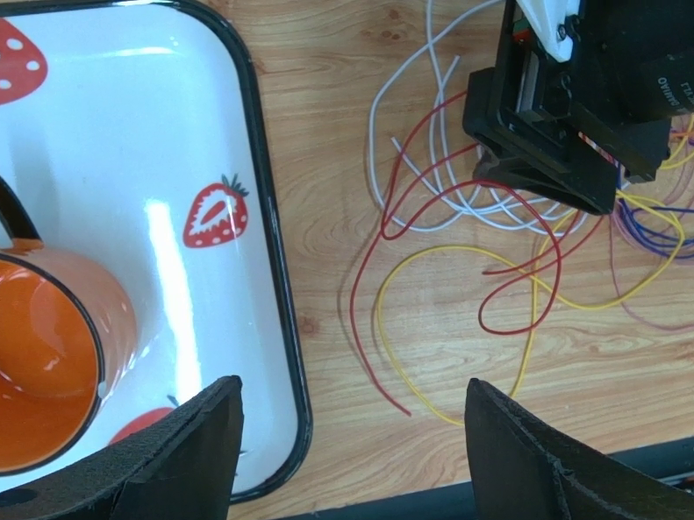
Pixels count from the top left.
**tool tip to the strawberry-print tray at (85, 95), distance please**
Roughly 23.2 cm.

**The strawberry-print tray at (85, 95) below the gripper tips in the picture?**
No.

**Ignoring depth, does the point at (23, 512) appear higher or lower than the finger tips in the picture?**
Lower.

